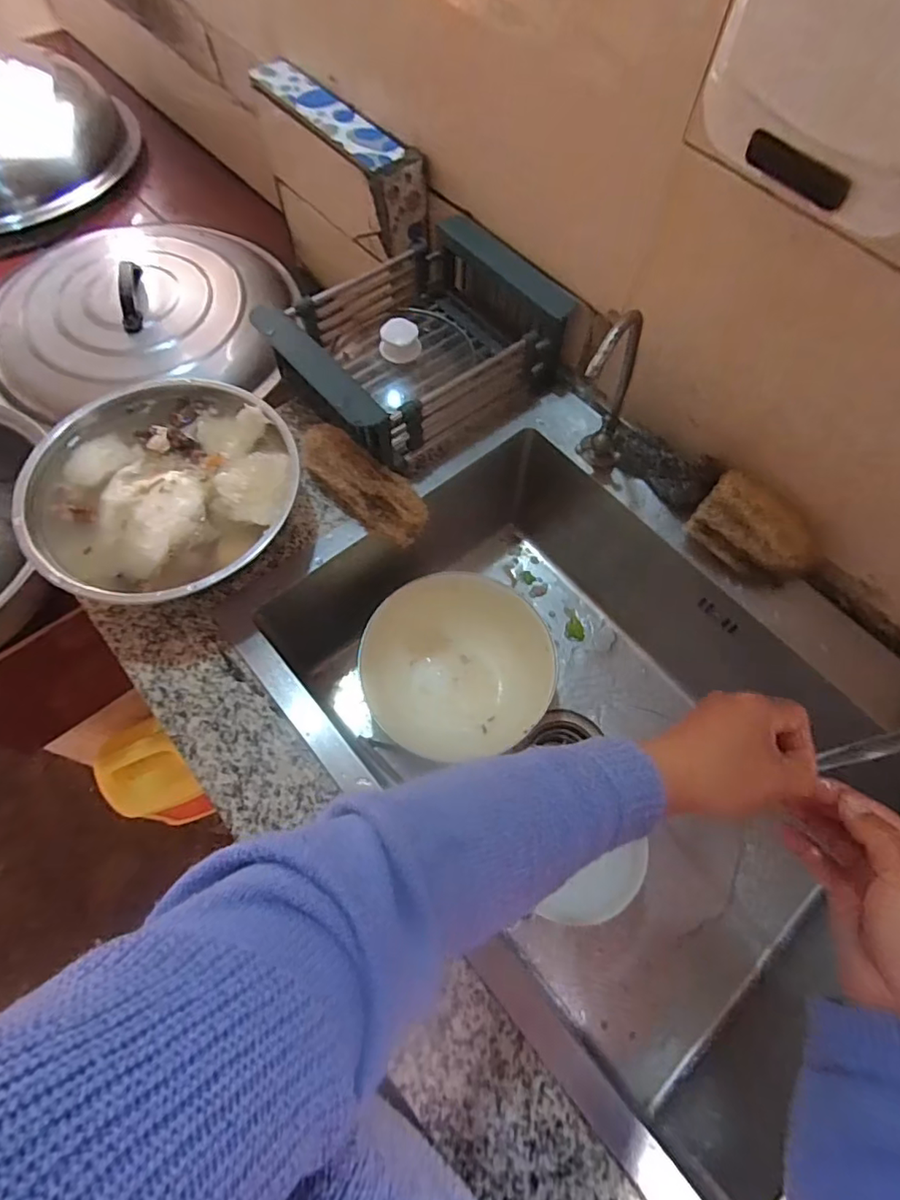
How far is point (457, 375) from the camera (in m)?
0.539
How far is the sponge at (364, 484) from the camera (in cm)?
55.9
